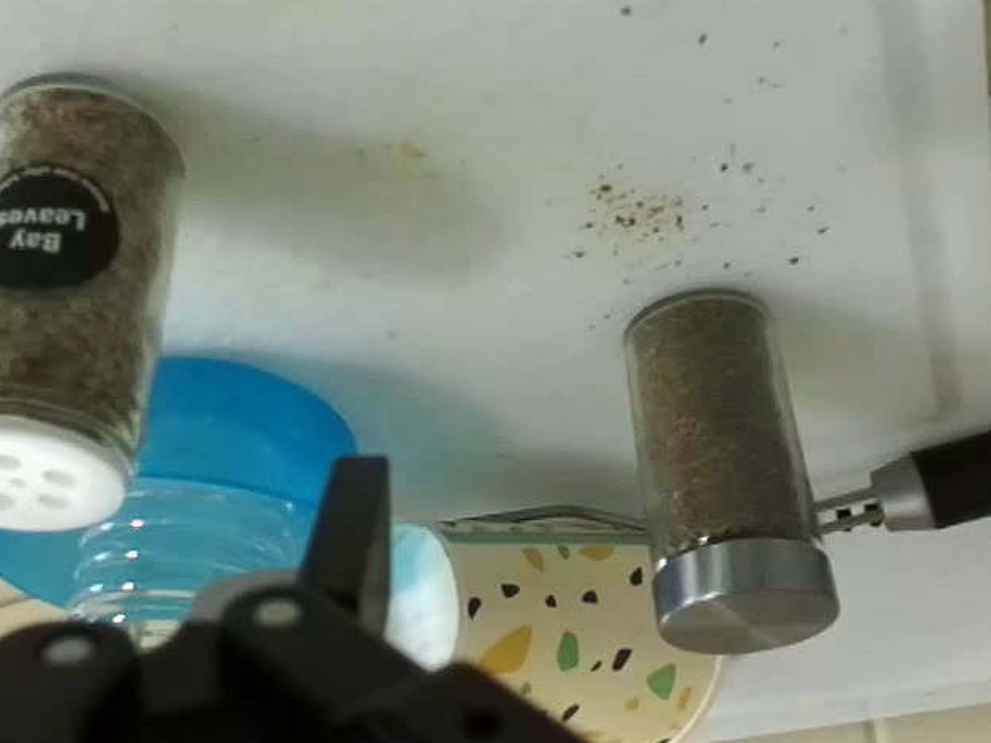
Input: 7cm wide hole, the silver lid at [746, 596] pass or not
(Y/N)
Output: Y.
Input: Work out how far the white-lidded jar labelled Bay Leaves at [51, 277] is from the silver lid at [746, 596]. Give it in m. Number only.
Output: 0.17
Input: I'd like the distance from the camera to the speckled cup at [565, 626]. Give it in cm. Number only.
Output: 36
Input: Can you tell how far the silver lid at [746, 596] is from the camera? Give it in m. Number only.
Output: 0.27
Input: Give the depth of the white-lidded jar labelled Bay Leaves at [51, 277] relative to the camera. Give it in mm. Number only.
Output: 216
